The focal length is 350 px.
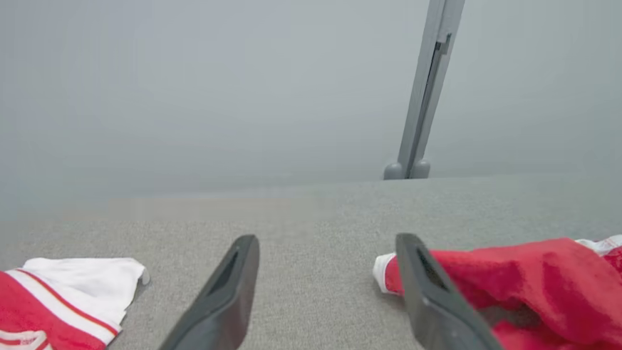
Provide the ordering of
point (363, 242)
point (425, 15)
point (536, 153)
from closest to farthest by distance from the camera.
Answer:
point (363, 242)
point (425, 15)
point (536, 153)

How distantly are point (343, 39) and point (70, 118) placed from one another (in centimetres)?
47.0

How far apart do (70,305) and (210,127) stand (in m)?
0.42

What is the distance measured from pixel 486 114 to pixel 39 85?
32.41 inches

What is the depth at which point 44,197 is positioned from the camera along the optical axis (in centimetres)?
66.7

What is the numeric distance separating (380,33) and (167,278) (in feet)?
1.69

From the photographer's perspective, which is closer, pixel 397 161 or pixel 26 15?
pixel 26 15

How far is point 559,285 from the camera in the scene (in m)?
0.21

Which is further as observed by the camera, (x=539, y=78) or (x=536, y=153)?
(x=536, y=153)

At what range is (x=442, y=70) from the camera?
0.68 m

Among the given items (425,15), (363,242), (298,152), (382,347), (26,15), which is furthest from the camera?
(298,152)

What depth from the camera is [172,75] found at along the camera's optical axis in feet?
1.94

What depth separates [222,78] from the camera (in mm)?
610

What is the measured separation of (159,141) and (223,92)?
147 mm

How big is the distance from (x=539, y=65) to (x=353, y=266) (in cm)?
65.4

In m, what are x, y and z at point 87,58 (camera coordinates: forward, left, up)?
(0.557, 0.338, 0.177)

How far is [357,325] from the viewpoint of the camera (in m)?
0.27

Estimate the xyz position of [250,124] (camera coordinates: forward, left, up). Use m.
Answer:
(0.662, 0.111, 0.093)

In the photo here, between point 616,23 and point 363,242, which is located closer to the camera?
point 363,242

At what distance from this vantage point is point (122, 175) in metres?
0.67

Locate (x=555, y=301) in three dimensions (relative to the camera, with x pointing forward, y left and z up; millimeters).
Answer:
(215, -161, -83)

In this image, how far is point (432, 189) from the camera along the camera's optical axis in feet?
1.50

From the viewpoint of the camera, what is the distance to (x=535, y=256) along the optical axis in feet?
0.72
